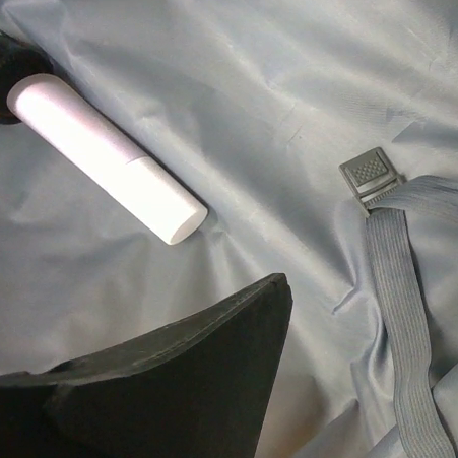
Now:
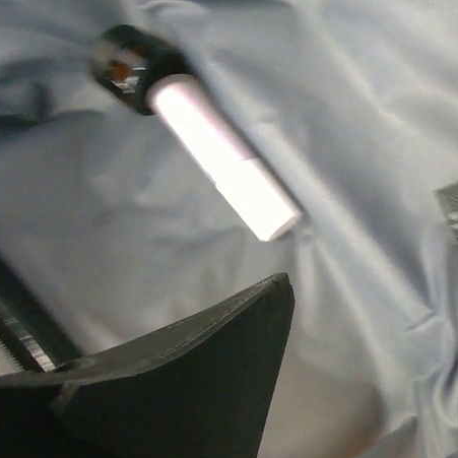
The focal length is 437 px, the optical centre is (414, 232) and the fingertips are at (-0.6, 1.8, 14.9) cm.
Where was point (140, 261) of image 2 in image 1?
[26, 285]
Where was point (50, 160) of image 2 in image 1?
out of view
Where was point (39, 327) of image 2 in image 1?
out of view
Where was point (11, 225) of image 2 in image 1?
out of view
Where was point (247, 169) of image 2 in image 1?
[137, 169]
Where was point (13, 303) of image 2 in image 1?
out of view
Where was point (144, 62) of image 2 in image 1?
out of view
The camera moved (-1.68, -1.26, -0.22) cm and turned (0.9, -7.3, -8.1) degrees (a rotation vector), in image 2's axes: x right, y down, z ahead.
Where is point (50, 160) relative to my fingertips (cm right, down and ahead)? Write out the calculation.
In image 1: out of view, so can't triangulate
Estimated depth ≈ 26.7 cm
Right of the camera ≈ -22.6 cm
Down from the camera ≈ -4.4 cm
From the fingertips = (right, down, depth) − fingertips = (-22.6, -4.4, 26.7) − (-0.6, 1.8, 14.9) = (-22.0, -6.2, 11.8) cm
Between the fingers? no
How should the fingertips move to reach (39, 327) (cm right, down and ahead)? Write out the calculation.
In image 1: out of view, so can't triangulate
Estimated depth ≈ 21.6 cm
Right of the camera ≈ -18.8 cm
Down from the camera ≈ 4.8 cm
From the fingertips = (right, down, depth) − fingertips = (-18.8, 4.8, 21.6) − (-0.6, 1.8, 14.9) = (-18.2, 3.0, 6.7) cm
Between the fingers? no
